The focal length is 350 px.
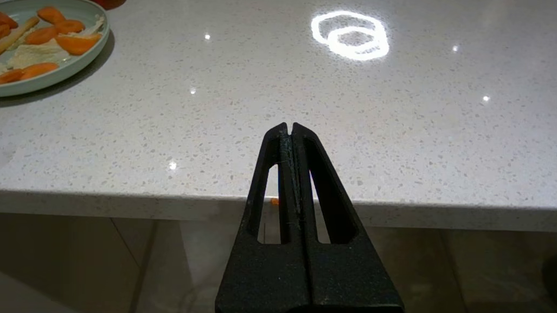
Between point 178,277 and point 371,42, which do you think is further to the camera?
point 178,277

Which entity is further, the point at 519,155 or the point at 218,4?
the point at 218,4

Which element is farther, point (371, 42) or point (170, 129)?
point (371, 42)

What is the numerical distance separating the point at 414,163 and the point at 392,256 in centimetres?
99.8

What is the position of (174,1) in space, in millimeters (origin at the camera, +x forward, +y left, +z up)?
(515, 155, 230)

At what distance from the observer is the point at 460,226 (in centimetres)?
31.0

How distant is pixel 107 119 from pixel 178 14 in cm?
22.1

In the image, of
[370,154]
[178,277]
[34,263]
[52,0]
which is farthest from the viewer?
[178,277]

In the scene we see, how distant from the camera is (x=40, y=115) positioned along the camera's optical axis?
344 millimetres

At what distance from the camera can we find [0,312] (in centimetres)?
46.5

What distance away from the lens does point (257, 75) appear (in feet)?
1.315

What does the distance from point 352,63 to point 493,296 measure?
1.084 metres

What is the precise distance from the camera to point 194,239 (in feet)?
4.079

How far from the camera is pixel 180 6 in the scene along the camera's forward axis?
508 millimetres

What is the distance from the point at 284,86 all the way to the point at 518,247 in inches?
49.66

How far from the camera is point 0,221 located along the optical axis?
45.9 cm

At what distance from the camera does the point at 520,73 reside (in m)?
0.426

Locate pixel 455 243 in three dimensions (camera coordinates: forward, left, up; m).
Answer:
(1.270, -0.617, -0.304)

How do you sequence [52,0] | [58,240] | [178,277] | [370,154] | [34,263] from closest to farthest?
[370,154], [52,0], [34,263], [58,240], [178,277]

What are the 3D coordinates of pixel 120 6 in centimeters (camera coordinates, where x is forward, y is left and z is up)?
(49.9, 23.0, 21.8)

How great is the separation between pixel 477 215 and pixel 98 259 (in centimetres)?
73.8

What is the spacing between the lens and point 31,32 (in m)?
0.420

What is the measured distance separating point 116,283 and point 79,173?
0.667m
